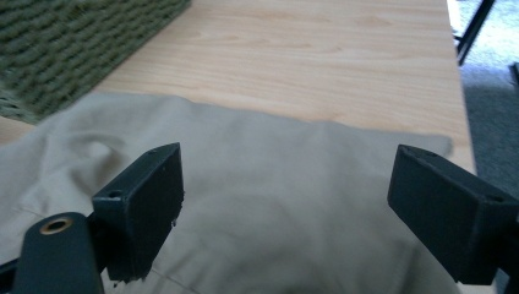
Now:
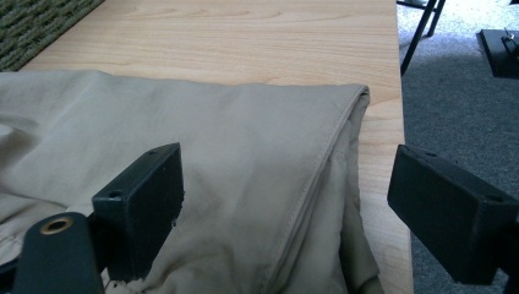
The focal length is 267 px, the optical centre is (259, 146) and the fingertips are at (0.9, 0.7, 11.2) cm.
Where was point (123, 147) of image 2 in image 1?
[209, 174]
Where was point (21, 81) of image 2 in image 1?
[115, 103]
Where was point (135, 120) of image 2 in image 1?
[218, 148]
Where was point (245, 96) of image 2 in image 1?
[322, 133]
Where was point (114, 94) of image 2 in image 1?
[196, 121]
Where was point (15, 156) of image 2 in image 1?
[112, 173]
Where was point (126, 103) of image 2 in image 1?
[208, 131]
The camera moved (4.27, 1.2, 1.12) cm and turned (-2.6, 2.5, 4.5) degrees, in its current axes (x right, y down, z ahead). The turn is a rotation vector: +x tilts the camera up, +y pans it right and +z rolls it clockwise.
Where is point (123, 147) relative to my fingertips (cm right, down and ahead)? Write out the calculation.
In image 1: (209, 174)
Lens distortion: small
With the camera's turn undone = (209, 174) rotated by (2.6, -2.5, -4.5) degrees = (199, 166)
Disparity in x = 199 - 123 = 76 px
Pixels from centre = 199 - 259 = -60 px
Depth = (focal length * move right - pixels from centre * move ahead) / disparity = (267 * 4.27 - (-60) * 1.12) / 76 = (1140.09 - (-67.2)) / 76 = 1207.29 / 76 = 15.9 cm
Right of the camera = (x - centre x) * depth / focal length = (123 - 259) * 15.9 / 267 = -8.1 cm
Down from the camera = (y - centre y) * depth / focal length = (147 - 146) * 15.9 / 267 = 0.1 cm
From the fingertips = (right, down, depth) - fingertips = (-8.1, 0.1, 15.9) - (0.9, 0.7, 11.2) = (-9.0, -0.6, 4.7) cm
Between the fingers? no
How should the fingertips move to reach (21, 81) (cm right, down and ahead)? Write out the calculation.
In image 1: (115, 103)
Lens distortion: small
With the camera's turn undone = (115, 103) rotated by (2.6, -2.5, -4.5) degrees = (95, 102)
Disparity in x = 95 - 21 = 74 px
Pixels from centre = 95 - 259 = -164 px
Depth = (focal length * move right - pixels from centre * move ahead) / disparity = (267 * 4.27 - (-164) * 1.12) / 74 = (1140.09 - (-183.68)) / 74 = 1323.77 / 74 = 17.9 cm
Right of the camera = (x - centre x) * depth / focal length = (21 - 259) * 17.9 / 267 = -16.0 cm
Down from the camera = (y - centre y) * depth / focal length = (81 - 146) * 17.9 / 267 = -4.4 cm
From the fingertips = (right, down, depth) - fingertips = (-16.0, -4.4, 17.9) - (0.9, 0.7, 11.2) = (-16.9, -5.1, 6.7) cm
Between the fingers? no
